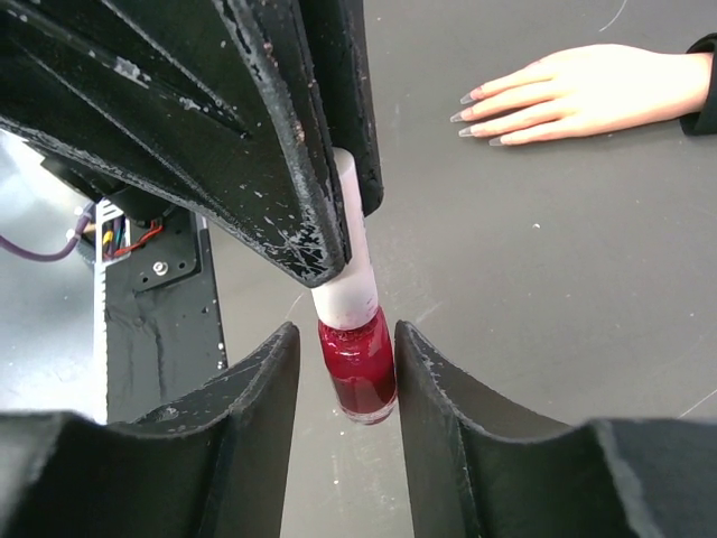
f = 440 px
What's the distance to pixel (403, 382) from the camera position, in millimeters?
119 mm

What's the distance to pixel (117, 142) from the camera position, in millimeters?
77 mm

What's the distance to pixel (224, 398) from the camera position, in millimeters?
80 mm

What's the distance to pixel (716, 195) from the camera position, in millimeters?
335 mm

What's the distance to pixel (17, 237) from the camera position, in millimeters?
505 mm

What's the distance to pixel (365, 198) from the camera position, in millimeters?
97 mm

